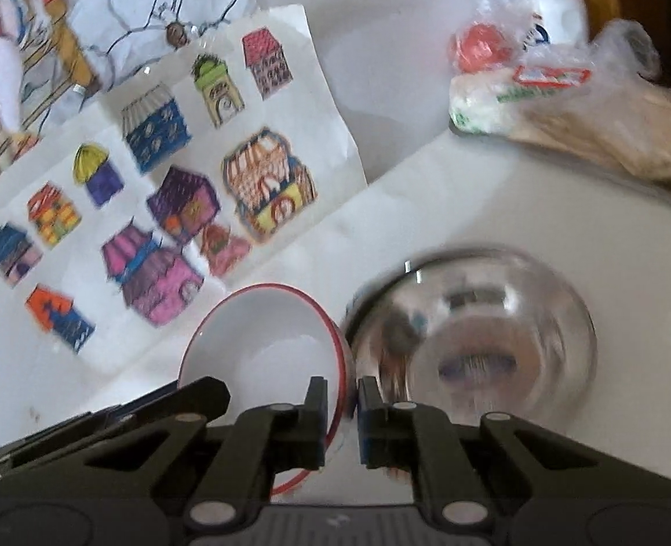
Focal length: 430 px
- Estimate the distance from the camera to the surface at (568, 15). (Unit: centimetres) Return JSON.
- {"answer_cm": 35.9}
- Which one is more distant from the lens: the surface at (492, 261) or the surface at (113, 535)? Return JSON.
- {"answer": "surface at (492, 261)"}
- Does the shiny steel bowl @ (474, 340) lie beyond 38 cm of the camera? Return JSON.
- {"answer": false}
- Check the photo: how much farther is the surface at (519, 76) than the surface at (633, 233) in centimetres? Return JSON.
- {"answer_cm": 9.0}
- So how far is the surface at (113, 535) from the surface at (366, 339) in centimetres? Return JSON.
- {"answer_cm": 25.4}
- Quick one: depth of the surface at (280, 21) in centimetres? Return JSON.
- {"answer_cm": 33.1}
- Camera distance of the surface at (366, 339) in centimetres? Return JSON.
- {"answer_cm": 29.3}
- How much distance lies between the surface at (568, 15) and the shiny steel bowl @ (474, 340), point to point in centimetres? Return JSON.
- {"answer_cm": 37.8}
